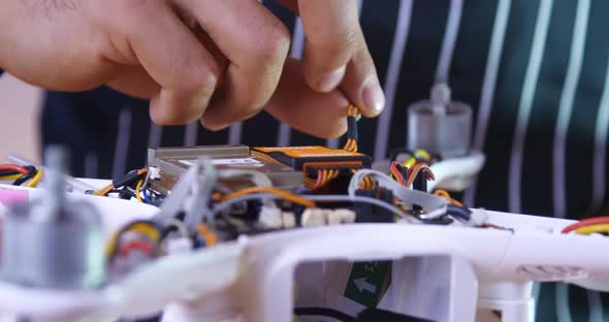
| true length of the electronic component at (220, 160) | 7.1 cm. |
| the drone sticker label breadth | 1.8 cm. |
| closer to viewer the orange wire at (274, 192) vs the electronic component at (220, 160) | The orange wire. |
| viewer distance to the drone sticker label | 44.8 cm. |
